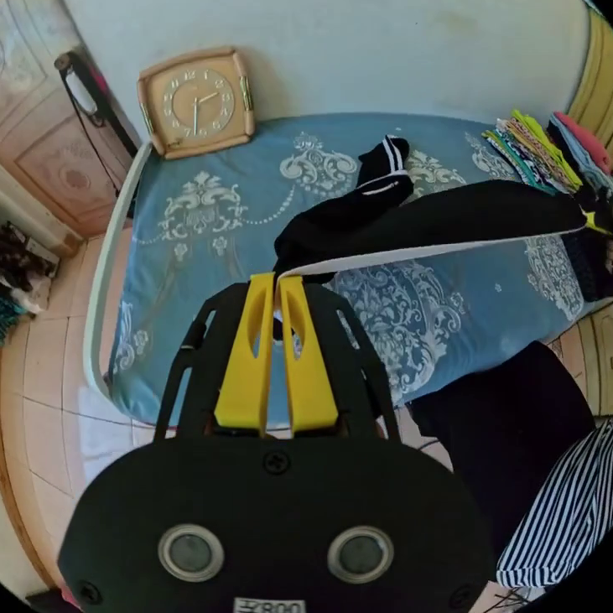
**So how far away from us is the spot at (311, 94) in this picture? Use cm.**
about 67.5 centimetres

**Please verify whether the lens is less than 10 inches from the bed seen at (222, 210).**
no

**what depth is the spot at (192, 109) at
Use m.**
about 0.573 metres

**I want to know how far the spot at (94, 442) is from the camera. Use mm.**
about 873 millimetres

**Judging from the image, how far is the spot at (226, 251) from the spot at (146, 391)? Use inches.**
about 15.2 inches

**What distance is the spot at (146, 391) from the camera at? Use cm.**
about 43.3 centimetres

